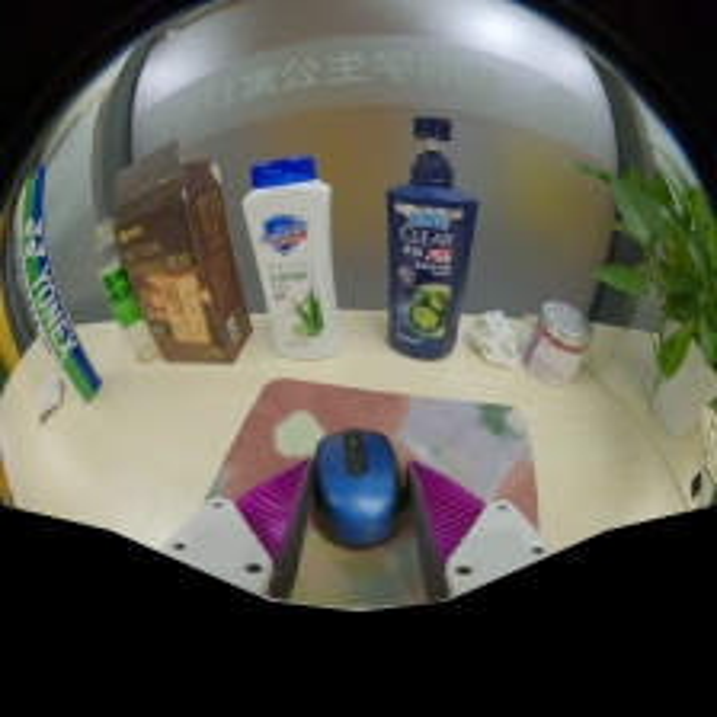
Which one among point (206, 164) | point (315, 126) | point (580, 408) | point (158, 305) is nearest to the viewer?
point (206, 164)

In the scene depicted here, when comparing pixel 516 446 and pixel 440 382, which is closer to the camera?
pixel 516 446

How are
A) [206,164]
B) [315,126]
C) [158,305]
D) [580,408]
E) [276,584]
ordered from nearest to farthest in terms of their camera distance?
1. [276,584]
2. [206,164]
3. [580,408]
4. [158,305]
5. [315,126]

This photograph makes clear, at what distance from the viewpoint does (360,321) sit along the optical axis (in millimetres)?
357

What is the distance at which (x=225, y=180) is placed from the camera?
1.141 ft

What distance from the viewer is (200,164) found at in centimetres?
18.4

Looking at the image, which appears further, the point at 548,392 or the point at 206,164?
the point at 548,392

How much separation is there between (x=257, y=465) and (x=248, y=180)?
403 mm

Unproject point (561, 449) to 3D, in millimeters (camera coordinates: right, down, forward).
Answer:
(187, 85, 196)

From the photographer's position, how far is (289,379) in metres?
0.277

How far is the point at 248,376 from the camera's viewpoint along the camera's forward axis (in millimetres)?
287

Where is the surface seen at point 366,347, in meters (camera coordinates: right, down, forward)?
(0.008, -0.012, 0.316)

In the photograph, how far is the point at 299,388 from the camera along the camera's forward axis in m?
0.267

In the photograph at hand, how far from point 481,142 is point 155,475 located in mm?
557

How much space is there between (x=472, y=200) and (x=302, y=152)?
10.93 inches

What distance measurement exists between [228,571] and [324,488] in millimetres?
87

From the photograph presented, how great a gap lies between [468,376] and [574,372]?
13.0 cm

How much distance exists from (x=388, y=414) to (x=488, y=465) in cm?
9.7

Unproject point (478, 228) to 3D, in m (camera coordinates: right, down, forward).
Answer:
(0.184, -0.199, 0.372)

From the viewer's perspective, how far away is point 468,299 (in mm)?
458

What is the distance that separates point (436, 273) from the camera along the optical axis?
9.00 inches

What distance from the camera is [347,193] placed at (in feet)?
1.188

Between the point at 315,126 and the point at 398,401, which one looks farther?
the point at 315,126
